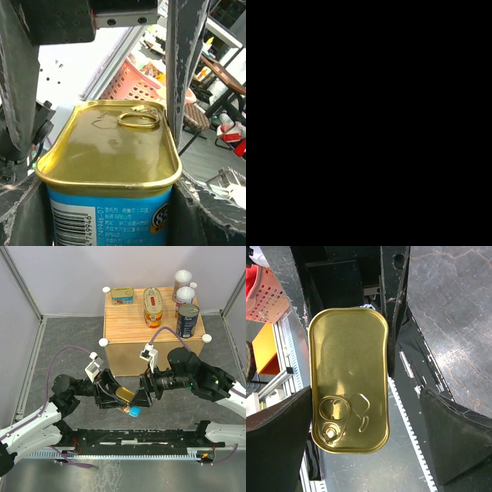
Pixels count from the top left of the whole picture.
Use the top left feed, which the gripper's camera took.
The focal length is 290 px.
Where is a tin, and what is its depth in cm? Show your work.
Location: (109, 170)
Edges: (48, 192), (170, 194)
Apparent size = √((170 − 48)² + (194 − 192)²) = 122 px
Real size ≈ 4.3 cm
Distance = focal length × real size / apparent size = 290 × 4.3 / 122 = 10.2 cm
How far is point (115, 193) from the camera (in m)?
0.098
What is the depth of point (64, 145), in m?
0.127
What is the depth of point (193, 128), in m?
1.880
